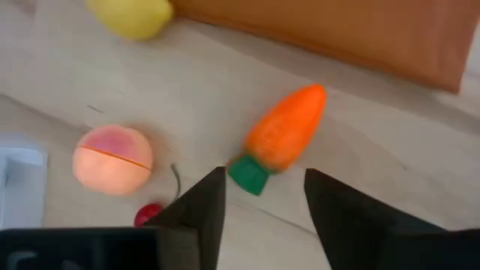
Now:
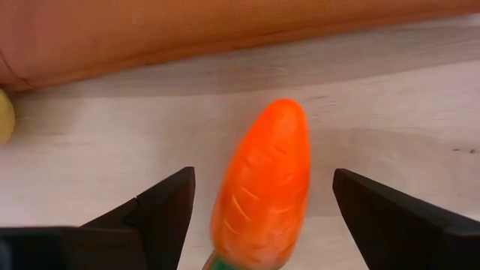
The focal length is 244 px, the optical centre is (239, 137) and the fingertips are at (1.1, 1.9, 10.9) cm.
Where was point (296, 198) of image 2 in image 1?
[305, 135]
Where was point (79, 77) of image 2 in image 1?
[210, 22]
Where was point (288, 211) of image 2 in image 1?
[298, 141]
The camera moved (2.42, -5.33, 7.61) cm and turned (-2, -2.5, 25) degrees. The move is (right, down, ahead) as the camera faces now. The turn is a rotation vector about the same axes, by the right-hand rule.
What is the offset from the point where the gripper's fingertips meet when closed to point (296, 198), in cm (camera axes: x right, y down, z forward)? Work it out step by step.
In image 1: (305, 135)
Lens distortion: small
With the camera's turn undone = (305, 135) rotated by (2, 2.5, -25) degrees = (307, 96)
Shift in y = 96 - 198 = -102 px
Pixels from centre = 96 - 137 = -41 px
Depth = (focal length * move down - pixels from centre * move ahead) / shift = (244 * (-5.33) - (-41) * 7.61) / (-102) = (-1300.52 - (-312.01)) / (-102) = -988.51 / (-102) = 9.7 cm
Right of the camera = (x - centre x) * depth / focal length = (296 - 239) * 9.7 / 244 = 2.3 cm
Down from the camera = (y - centre y) * depth / focal length = (198 - 137) * 9.7 / 244 = 2.4 cm
From the fingertips = (right, down, depth) - fingertips = (2.3, 2.4, 9.7) - (1.1, 1.9, 10.9) = (1.2, 0.5, -1.2) cm
Is that point where the fingertips would close? yes
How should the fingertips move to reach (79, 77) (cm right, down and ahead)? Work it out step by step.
In image 1: (210, 22)
Lens distortion: small
With the camera's turn undone = (210, 22) rotated by (2, 2.5, -25) degrees = (172, 34)
Shift in x = 172 - 79 = 93 px
Pixels from centre = 172 - 239 = -67 px
Depth = (focal length * move right - pixels from centre * move ahead) / shift = (244 * 2.42 - (-67) * 7.61) / 93 = (590.48 - (-509.87)) / 93 = 1100.35 / 93 = 11.8 cm
Right of the camera = (x - centre x) * depth / focal length = (79 - 239) * 11.8 / 244 = -7.7 cm
Down from the camera = (y - centre y) * depth / focal length = (77 - 137) * 11.8 / 244 = -2.9 cm
From the fingertips = (right, down, depth) - fingertips = (-7.7, -2.9, 11.8) - (1.1, 1.9, 10.9) = (-8.8, -4.8, 0.9) cm
Is that point where the fingertips would close? no
